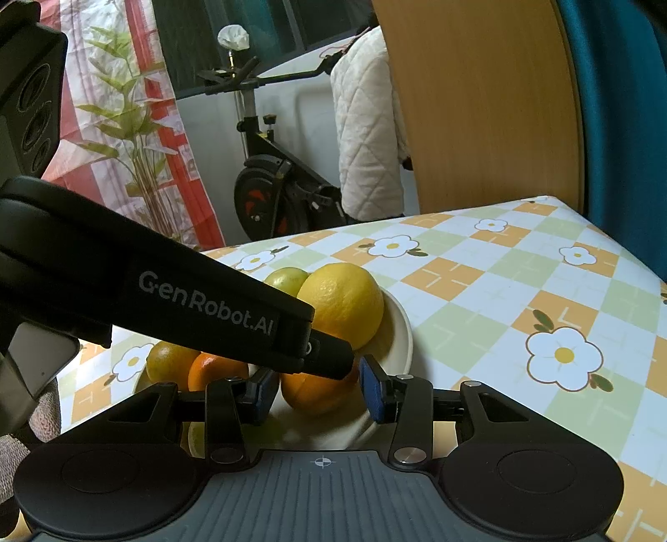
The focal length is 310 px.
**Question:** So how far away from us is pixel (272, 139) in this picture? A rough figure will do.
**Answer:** About 111 cm.

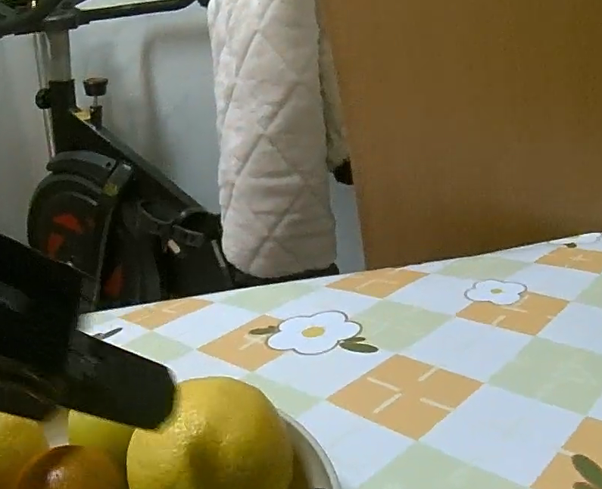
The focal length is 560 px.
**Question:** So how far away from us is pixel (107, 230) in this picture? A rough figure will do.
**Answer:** About 118 cm.

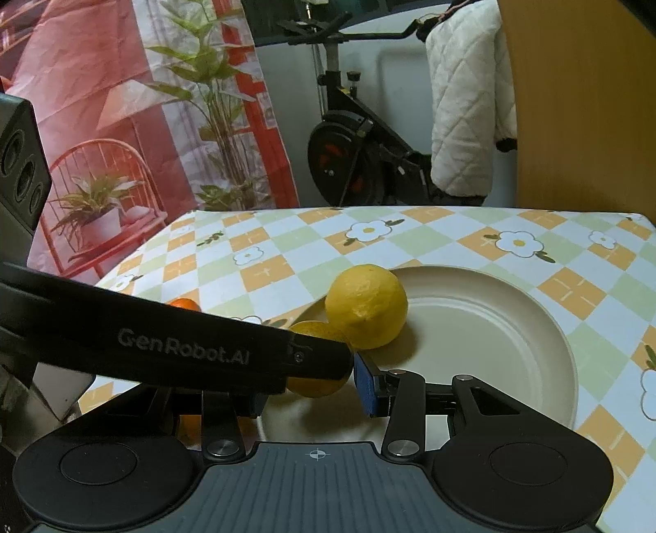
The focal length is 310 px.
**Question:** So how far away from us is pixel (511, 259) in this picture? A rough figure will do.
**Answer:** About 25 cm.

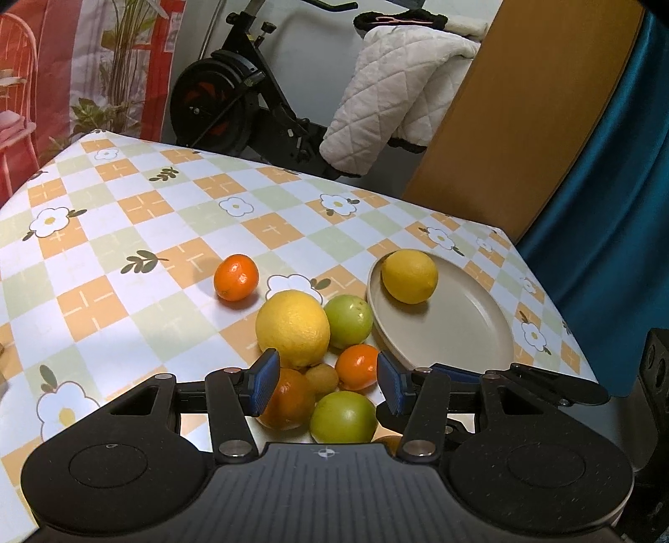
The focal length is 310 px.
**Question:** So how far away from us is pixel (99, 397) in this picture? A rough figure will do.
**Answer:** About 17 cm.

